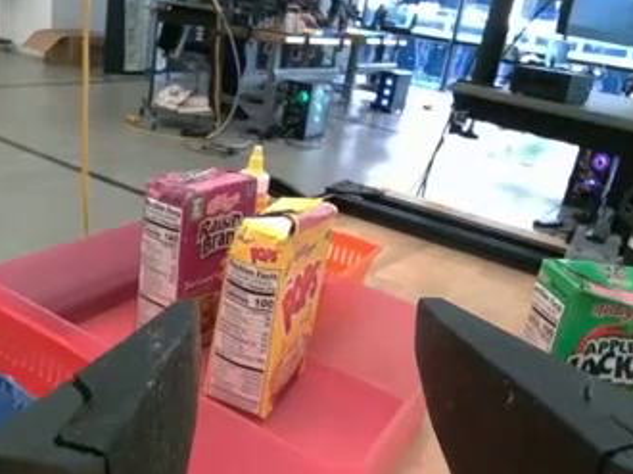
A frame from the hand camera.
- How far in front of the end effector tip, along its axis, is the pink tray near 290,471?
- about 11.9 centimetres
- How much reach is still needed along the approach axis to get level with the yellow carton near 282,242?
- about 21.4 centimetres
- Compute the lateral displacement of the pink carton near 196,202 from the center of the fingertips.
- 4.3 centimetres left
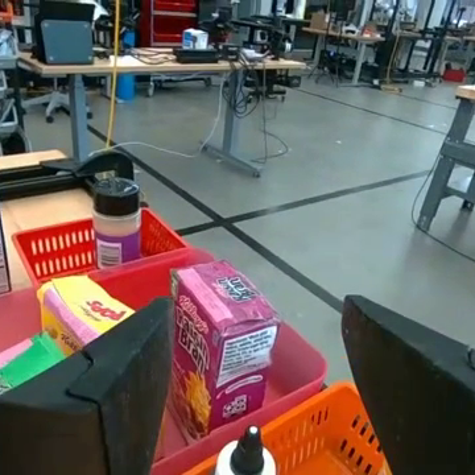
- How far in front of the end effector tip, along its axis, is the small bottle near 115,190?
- about 29.9 centimetres
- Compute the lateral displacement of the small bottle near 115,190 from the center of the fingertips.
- 10.6 centimetres left
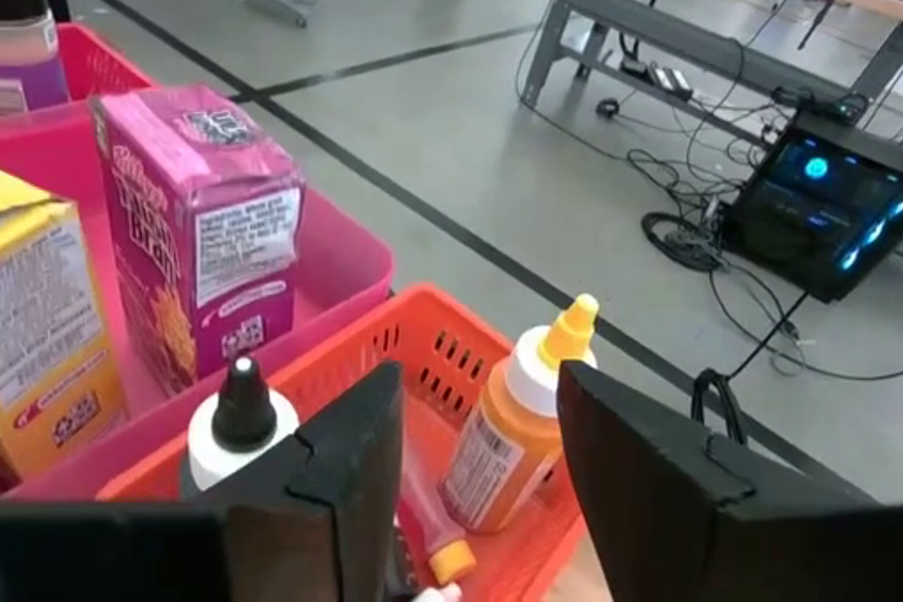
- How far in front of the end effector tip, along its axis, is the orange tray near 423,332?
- about 14.0 centimetres
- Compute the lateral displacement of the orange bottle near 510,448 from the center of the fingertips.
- 1.8 centimetres right
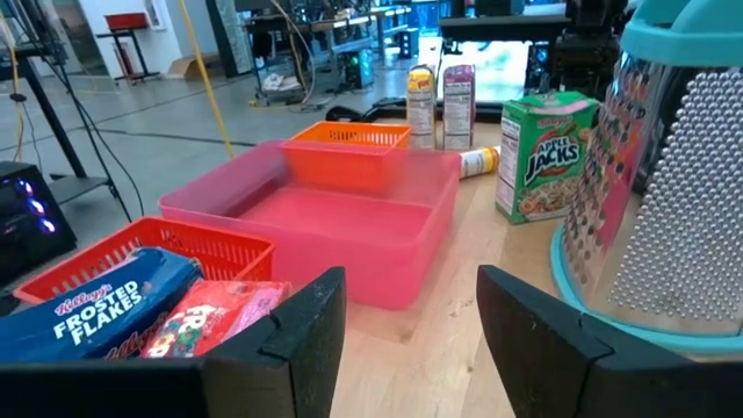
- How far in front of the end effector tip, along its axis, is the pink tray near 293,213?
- about 32.0 centimetres
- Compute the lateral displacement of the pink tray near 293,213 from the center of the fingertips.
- 10.7 centimetres left
